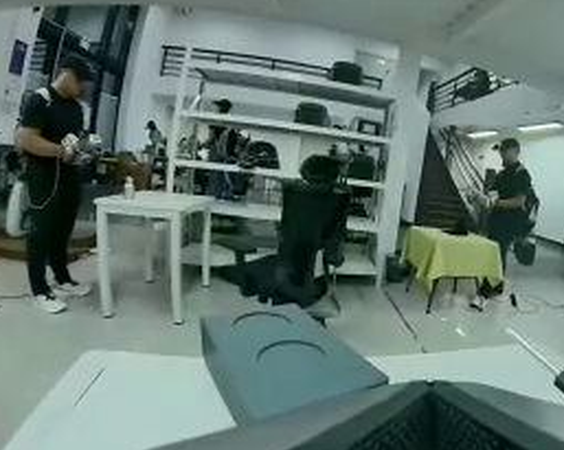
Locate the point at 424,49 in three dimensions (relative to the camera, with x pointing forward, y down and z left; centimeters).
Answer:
(318.9, -199.3, -142.4)

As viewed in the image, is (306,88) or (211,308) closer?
(211,308)

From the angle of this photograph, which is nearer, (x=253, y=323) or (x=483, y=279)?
(x=253, y=323)

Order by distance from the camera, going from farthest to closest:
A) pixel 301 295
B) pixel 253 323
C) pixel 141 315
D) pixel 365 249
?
1. pixel 365 249
2. pixel 141 315
3. pixel 301 295
4. pixel 253 323

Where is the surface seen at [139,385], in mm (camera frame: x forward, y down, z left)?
(437, 201, 198)

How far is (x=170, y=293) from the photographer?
9.229 feet

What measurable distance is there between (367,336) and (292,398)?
202.8 cm

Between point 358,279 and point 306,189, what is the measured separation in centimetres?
187.7

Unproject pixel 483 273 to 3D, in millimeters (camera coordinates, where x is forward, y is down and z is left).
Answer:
(2309, 410, -1586)

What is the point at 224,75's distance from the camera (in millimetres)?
3130

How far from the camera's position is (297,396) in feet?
1.040

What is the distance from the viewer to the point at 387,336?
7.057 feet

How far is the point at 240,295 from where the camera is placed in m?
2.813

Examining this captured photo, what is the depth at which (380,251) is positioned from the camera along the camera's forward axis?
10.790ft

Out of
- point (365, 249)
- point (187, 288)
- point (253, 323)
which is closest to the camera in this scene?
point (253, 323)

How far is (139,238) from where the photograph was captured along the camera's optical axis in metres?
4.321

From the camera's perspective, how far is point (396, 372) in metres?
0.458

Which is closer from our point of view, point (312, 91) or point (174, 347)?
point (174, 347)

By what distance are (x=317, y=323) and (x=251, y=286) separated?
55.46 inches

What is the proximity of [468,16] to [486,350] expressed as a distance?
335.0 centimetres

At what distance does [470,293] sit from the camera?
9.651 feet

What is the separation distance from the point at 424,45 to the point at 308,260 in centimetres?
290.2

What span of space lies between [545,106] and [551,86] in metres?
1.381
